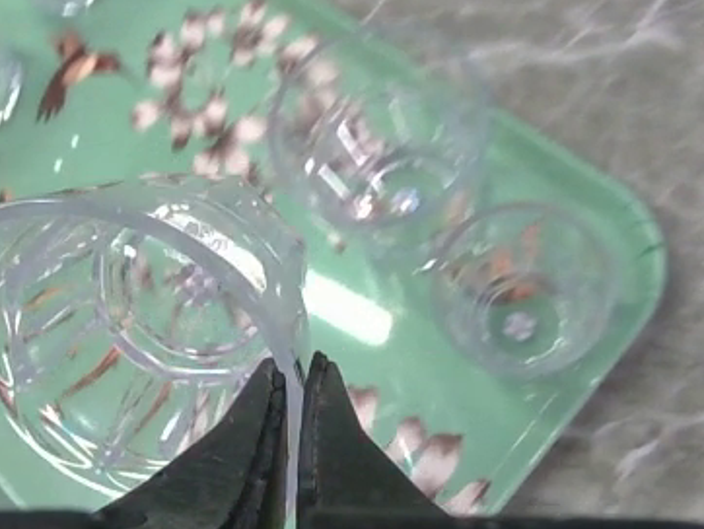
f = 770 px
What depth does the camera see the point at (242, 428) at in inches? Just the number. 4.1
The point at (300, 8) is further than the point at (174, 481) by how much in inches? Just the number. 12.8
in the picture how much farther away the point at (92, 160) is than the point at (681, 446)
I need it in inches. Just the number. 4.2
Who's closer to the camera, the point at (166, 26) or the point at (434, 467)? point at (434, 467)
